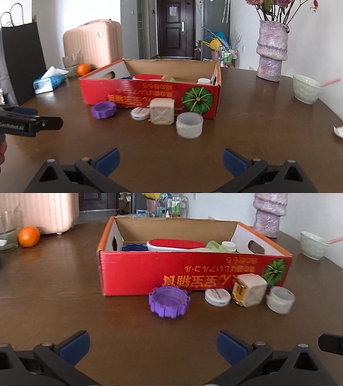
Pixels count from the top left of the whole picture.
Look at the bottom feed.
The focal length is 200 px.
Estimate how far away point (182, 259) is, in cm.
27.1
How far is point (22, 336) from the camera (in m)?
0.21
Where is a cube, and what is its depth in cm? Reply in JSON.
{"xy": [249, 290], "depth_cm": 26.8}
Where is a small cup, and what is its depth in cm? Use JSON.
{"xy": [281, 299], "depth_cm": 26.1}
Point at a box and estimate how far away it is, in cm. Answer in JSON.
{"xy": [195, 275], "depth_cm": 28.8}
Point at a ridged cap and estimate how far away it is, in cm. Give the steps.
Pixel: (169, 301)
Opposite edges: (148, 300), (188, 304)
Span in pixels = √((188 − 148)² + (304 − 300)²) = 40 px
Physical span ≈ 5.3 cm
Distance = focal length × physical span / span in pixels = 200 × 5.3 / 40 = 26.5 cm
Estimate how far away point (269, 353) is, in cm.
8.0
